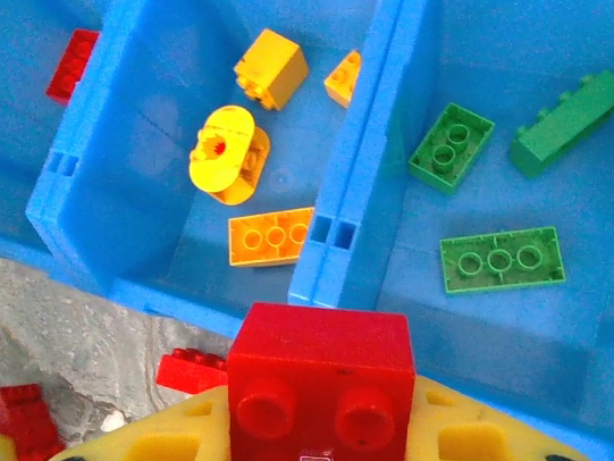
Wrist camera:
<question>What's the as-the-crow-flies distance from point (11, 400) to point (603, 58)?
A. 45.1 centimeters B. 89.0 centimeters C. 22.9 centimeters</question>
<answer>A.</answer>
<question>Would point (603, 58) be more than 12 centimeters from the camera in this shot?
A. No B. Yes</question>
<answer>B.</answer>
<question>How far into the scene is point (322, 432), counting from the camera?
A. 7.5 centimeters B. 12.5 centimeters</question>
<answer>A.</answer>
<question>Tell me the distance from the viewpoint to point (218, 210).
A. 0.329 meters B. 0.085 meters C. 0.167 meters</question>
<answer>A.</answer>
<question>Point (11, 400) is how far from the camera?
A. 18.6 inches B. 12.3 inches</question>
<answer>B.</answer>
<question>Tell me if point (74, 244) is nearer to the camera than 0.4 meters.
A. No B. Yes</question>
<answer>B.</answer>
